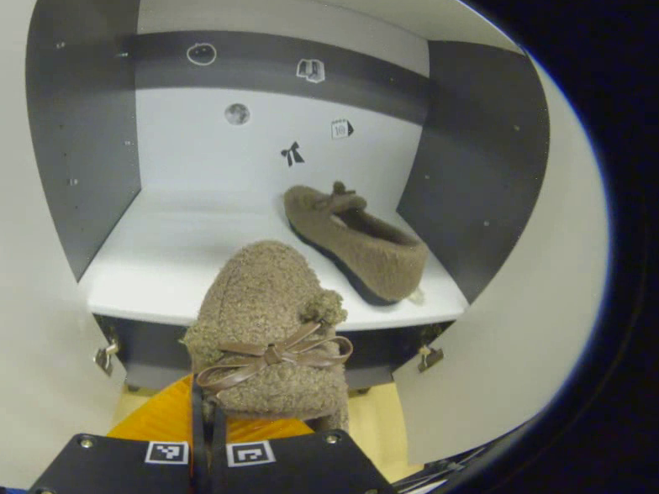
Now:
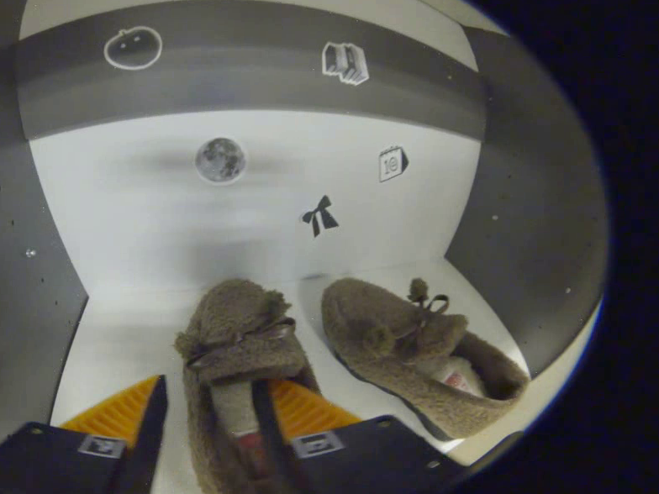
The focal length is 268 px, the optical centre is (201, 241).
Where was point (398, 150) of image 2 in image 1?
[345, 122]
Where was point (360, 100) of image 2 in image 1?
[320, 91]
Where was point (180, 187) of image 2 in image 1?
[213, 125]
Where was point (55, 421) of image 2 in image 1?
[108, 244]
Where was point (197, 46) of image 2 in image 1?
[233, 57]
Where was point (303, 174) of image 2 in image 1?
[283, 127]
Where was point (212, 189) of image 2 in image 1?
[230, 128]
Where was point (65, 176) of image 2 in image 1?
[153, 111]
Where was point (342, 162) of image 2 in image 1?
[305, 123]
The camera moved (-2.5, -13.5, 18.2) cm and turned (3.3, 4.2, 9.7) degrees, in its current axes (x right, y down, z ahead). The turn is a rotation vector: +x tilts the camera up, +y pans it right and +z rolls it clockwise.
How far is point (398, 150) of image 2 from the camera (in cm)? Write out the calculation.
Match in image 1: (345, 122)
Lens distortion: too large to triangulate
Depth ≈ 20.0 cm
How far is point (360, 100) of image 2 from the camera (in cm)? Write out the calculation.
Match in image 1: (320, 91)
Lens distortion: too large to triangulate
Depth ≈ 17.3 cm
